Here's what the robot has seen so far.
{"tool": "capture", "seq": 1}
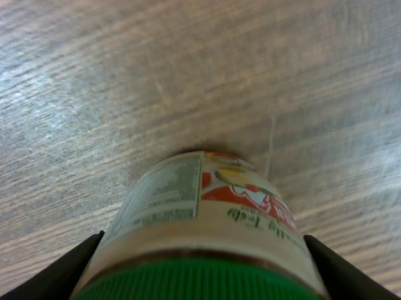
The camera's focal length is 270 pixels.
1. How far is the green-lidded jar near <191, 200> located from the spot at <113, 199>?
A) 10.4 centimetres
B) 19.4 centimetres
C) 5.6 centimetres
C
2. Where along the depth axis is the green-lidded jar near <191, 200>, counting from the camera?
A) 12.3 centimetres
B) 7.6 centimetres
B
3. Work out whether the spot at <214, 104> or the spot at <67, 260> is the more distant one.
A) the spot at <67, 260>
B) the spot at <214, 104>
B
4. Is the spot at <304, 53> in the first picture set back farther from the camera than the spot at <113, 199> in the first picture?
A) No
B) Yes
A
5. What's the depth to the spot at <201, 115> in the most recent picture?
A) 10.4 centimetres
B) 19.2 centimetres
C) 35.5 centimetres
A
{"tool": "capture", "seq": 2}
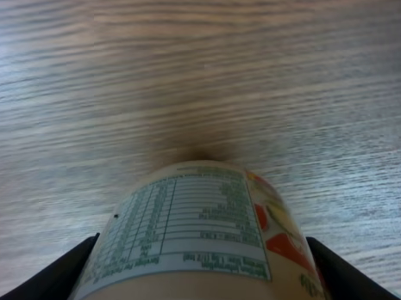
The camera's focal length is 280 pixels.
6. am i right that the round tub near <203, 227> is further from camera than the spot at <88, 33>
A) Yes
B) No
B
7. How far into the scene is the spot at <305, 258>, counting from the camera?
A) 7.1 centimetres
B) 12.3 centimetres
A
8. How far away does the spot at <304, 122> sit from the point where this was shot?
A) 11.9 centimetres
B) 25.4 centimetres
A
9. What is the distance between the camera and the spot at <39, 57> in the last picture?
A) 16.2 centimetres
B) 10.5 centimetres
B
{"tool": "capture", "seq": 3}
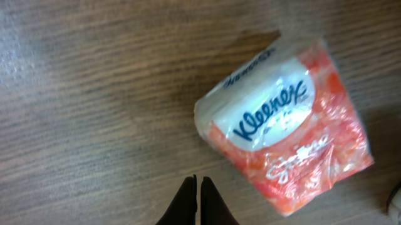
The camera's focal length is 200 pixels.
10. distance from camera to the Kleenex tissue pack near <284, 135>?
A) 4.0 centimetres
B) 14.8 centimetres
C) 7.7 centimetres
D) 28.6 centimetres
C
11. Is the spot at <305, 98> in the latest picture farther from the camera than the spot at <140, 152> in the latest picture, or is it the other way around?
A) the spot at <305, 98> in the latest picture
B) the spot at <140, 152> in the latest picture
B
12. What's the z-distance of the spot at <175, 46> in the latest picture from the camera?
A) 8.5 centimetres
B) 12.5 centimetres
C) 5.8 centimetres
A
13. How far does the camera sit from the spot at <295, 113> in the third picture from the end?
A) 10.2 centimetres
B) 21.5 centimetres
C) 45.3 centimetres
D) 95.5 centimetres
A
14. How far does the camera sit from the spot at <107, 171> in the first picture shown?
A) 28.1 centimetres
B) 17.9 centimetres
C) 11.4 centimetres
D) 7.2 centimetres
C
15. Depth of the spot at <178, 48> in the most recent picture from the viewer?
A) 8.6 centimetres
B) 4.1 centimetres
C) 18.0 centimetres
A
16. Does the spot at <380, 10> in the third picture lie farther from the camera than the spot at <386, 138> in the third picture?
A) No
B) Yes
A
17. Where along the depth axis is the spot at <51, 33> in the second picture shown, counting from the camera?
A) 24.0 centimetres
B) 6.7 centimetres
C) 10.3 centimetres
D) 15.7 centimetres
C
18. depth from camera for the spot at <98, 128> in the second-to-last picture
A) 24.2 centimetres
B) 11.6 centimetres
B
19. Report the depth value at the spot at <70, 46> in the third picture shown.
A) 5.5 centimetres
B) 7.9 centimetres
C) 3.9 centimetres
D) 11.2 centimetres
B
